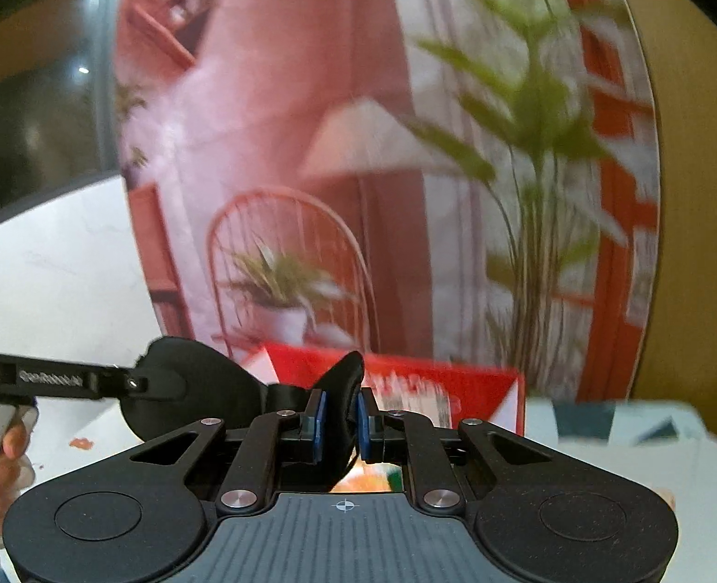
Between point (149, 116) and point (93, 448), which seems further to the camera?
point (149, 116)

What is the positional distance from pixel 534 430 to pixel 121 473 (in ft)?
1.520

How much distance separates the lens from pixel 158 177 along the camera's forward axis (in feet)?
2.510

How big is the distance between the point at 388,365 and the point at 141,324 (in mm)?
1131

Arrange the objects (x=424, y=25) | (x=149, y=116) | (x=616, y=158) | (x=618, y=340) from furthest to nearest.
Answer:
(x=149, y=116) > (x=618, y=340) > (x=424, y=25) > (x=616, y=158)

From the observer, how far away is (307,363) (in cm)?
40.0

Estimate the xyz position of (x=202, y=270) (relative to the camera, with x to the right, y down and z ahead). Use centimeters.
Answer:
(-38.7, -5.8, 81.0)

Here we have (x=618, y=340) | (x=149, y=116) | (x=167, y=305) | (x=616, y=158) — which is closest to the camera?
(x=616, y=158)

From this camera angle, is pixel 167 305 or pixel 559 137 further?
pixel 167 305

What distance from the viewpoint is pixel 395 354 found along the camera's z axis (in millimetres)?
674

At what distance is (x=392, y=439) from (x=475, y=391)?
0.263 meters

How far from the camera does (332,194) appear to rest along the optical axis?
593mm

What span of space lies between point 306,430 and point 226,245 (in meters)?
0.726

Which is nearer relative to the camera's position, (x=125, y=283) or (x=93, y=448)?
(x=93, y=448)

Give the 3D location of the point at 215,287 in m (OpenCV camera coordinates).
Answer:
(-0.352, -0.015, 0.811)

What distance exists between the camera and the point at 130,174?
0.814 m

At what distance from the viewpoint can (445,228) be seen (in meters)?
0.540

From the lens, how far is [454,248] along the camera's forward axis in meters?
0.546

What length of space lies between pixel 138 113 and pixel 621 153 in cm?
108.0

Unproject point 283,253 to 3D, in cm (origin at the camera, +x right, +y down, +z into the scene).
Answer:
(-14.8, -7.6, 68.3)

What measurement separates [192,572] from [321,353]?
1.176 feet

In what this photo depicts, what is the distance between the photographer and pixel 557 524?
0.139 feet

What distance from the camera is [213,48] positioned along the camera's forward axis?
570 millimetres
